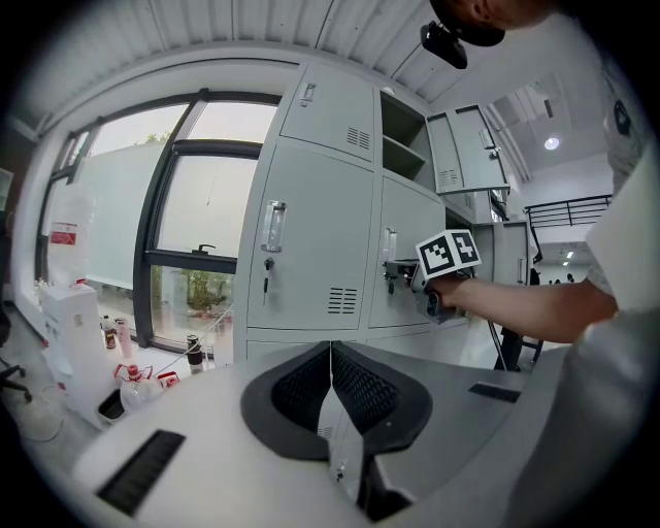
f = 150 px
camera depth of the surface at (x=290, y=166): 32 cm
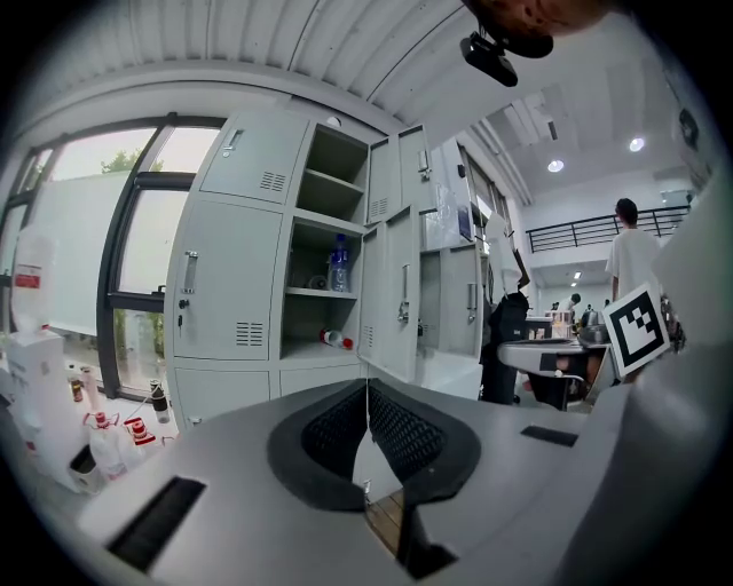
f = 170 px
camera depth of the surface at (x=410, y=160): 53 cm
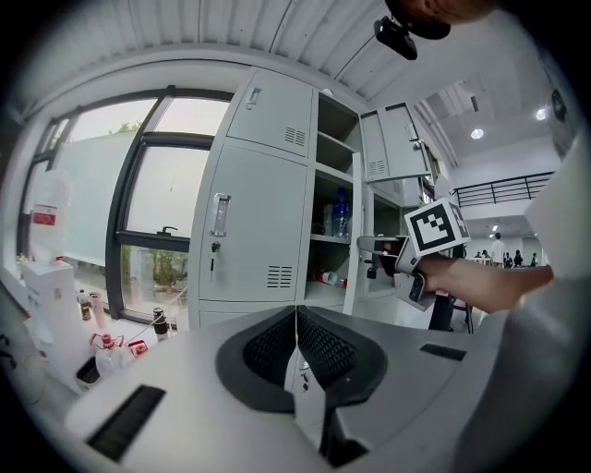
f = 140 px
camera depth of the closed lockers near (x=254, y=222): 36 cm
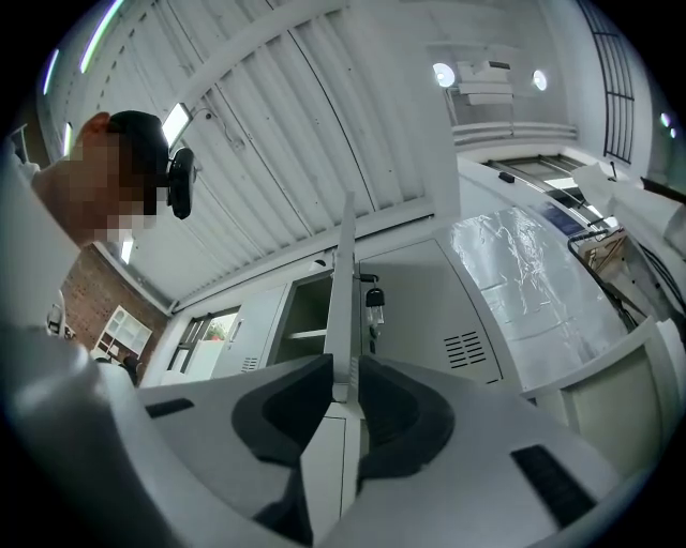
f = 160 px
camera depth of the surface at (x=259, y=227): 171 cm
